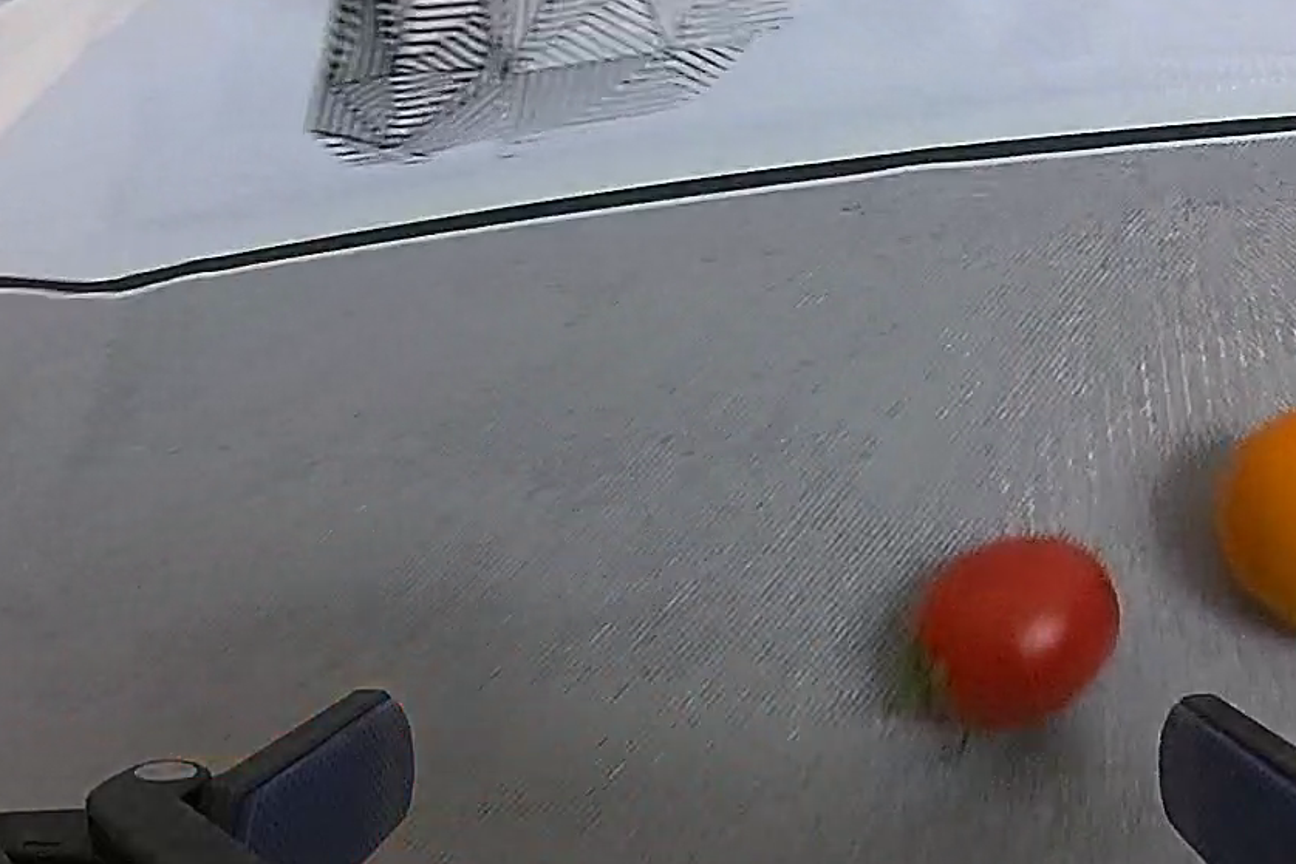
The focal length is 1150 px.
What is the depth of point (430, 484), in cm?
22.0
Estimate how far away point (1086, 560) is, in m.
0.180
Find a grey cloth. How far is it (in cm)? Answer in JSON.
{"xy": [622, 490], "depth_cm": 21.5}
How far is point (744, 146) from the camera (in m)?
0.251
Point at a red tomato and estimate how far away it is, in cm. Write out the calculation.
Pixel: (1018, 623)
Endpoints: (920, 663), (1117, 598)
Size in the image = √((1117 − 920)² + (663 − 598)²) = 207 px
Physical size ≈ 3.3 cm
Distance from the camera = focal length × physical size ÷ size in the image = 1150 × 3.3 ÷ 207 = 18.3 cm
